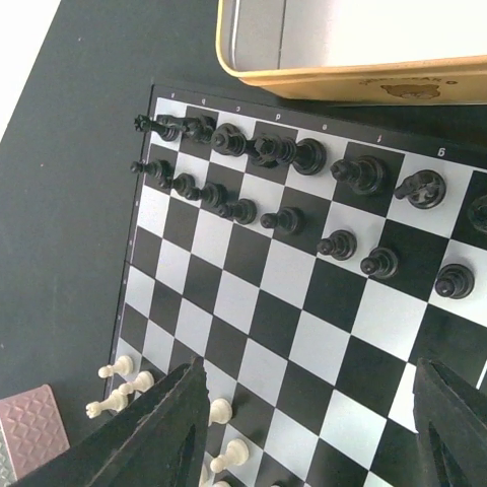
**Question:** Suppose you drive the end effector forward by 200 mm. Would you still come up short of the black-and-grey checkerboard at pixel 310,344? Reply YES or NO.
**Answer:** NO.

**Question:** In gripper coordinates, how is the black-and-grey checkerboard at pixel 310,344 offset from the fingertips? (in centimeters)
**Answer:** 0.2 right, 7.5 down, 10.3 forward

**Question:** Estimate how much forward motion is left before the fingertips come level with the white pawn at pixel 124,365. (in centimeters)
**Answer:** 16.4

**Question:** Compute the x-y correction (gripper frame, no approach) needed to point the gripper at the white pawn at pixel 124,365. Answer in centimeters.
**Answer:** 14.4 left, 15.0 down

